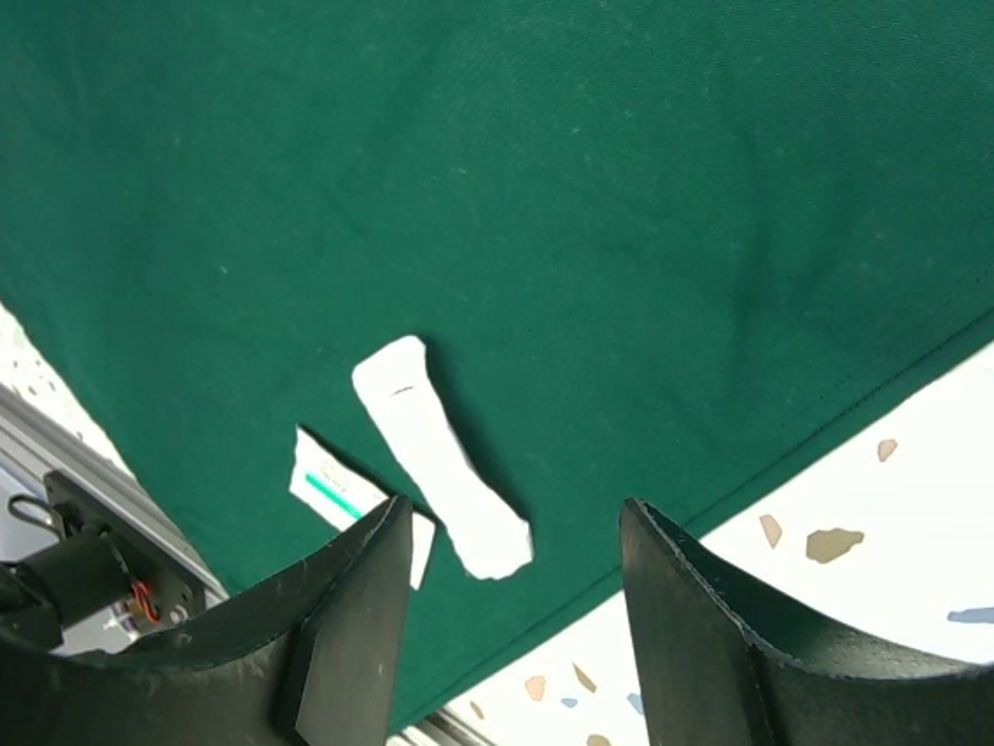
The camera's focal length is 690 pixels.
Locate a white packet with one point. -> <440, 459>
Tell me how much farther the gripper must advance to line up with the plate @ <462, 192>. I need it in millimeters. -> plate not visible
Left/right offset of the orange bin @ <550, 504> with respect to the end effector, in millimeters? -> not visible
